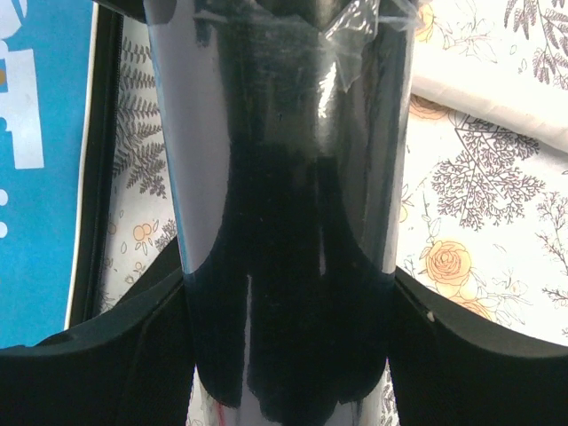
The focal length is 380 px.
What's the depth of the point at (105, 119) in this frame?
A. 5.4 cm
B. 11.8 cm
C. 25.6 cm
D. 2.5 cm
C.
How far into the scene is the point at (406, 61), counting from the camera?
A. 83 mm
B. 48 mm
A.
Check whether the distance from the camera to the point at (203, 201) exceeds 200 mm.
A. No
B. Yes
A.
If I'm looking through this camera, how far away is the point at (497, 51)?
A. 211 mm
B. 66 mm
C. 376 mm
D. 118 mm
A.
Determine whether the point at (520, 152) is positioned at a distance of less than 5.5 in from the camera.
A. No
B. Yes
A.
